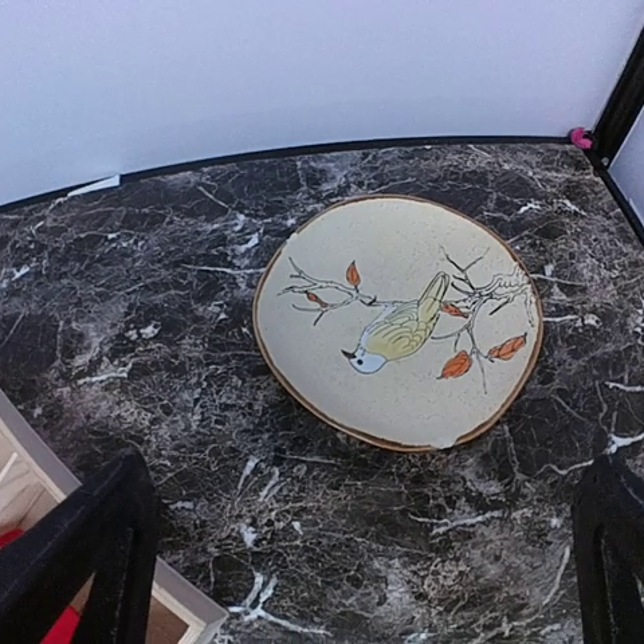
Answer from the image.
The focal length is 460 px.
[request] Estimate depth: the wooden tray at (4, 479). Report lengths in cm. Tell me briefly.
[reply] 21.7 centimeters from the camera.
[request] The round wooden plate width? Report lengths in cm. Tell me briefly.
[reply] The round wooden plate: about 19.2 centimeters.
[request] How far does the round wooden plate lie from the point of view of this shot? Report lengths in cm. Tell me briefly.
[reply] About 32.4 centimeters from the camera.
